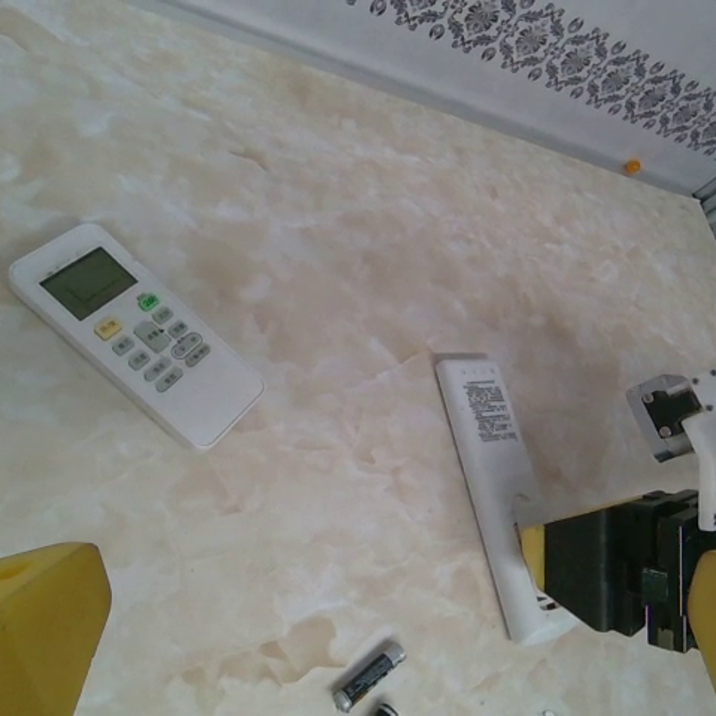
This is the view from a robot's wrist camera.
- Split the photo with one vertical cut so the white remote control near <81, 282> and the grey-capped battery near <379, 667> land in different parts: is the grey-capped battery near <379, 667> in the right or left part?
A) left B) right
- B) right
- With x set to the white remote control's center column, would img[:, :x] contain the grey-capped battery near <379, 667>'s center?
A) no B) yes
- A) no
